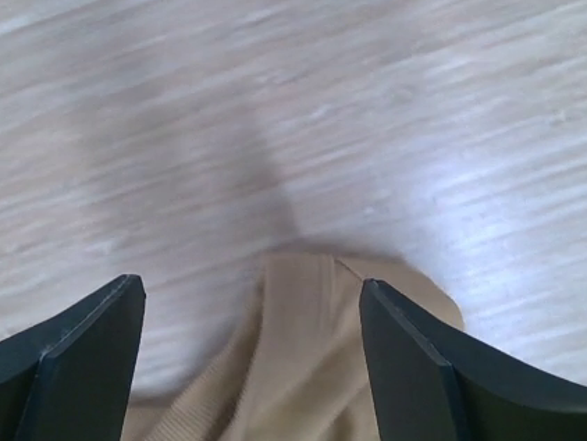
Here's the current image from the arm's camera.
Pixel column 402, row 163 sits 207 millimetres from the camera.
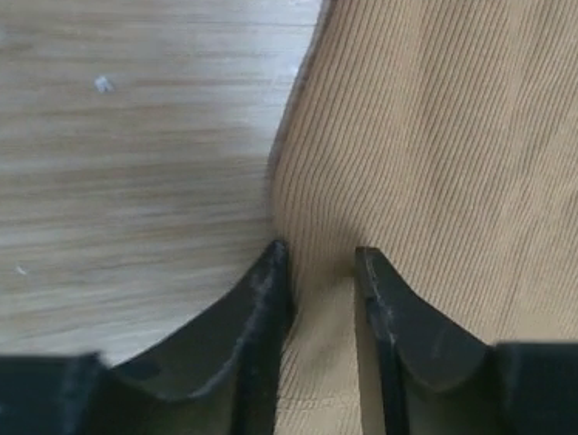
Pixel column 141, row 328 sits 148 millimetres from the camera.
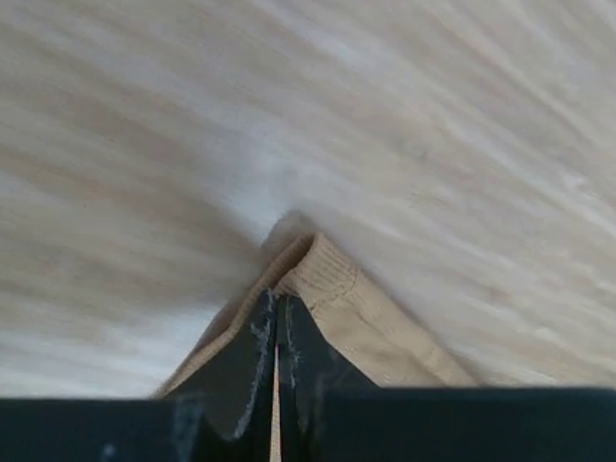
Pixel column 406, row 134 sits 154 millimetres from the camera.
